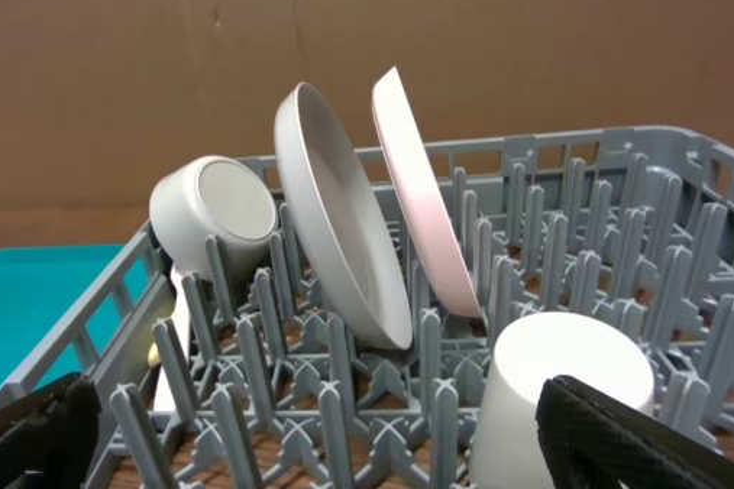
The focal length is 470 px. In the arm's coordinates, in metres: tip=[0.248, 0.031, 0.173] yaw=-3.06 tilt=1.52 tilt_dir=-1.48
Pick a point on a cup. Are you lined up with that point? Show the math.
Cup: pixel (555, 343)
Going straight down, the gripper lands: below the image
Offset right in the image ~ 0.091 m
Offset up in the image ~ 0.082 m
Image right, in the arm's axes = (cos(yaw), sin(yaw)) = (cos(-3.06), sin(-3.06)) = (-0.997, -0.082)
Image up, in the arm's axes = (-sin(yaw), cos(yaw)) = (0.082, -0.997)
Move = offset right * image right + offset up * image up = 0.091 * (-0.997, -0.082) + 0.082 * (0.082, -0.997) = (-0.084, -0.089) m
New position = tip + move = (0.248, 0.031) + (-0.084, -0.089) = (0.164, -0.058) m
Distance to move = sqrt((-0.084)**2 + (-0.089)**2) = 0.122 m
Lined up (within 0.02 m)? 0.122 >= 0.02, so no
